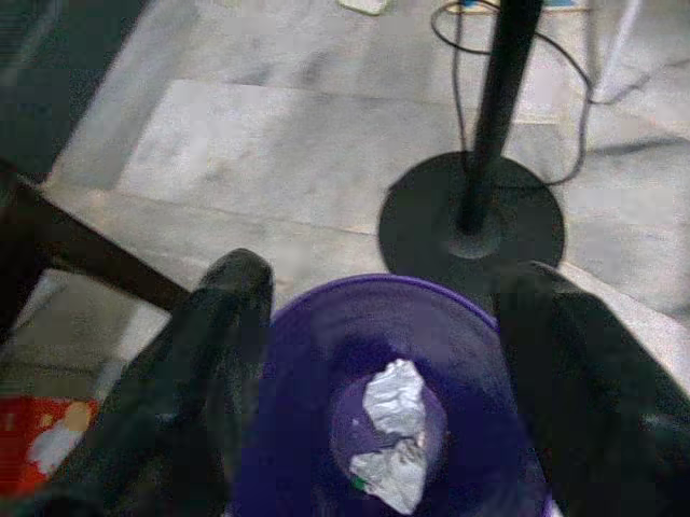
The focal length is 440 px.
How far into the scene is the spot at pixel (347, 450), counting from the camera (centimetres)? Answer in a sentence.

The camera's distance to the spot at pixel (347, 450) comes out to 59.0 centimetres.

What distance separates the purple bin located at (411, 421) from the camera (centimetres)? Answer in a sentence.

The purple bin located at (411, 421) appears at a camera distance of 57.2 centimetres.

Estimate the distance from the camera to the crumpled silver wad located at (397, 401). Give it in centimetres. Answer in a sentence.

In camera coordinates, the crumpled silver wad located at (397, 401) has a depth of 58.8 centimetres.

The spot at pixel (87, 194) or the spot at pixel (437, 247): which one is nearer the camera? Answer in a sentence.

Between the spot at pixel (87, 194) and the spot at pixel (437, 247), the lens is nearest to the spot at pixel (437, 247).

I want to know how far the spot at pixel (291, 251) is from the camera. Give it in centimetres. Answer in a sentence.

The distance between the lens and the spot at pixel (291, 251) is 73.6 centimetres.

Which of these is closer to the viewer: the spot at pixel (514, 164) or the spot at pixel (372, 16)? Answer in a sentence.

Comparing the spot at pixel (514, 164) with the spot at pixel (372, 16), the nearer to the camera is the spot at pixel (514, 164).

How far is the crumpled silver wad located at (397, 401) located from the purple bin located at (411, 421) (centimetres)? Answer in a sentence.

In the real scene, the crumpled silver wad located at (397, 401) and the purple bin located at (411, 421) are separated by 3.1 centimetres, point to point.

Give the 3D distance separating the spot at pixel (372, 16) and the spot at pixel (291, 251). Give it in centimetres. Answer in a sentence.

The estimated distance from the spot at pixel (291, 251) to the spot at pixel (372, 16) is 52.8 centimetres.

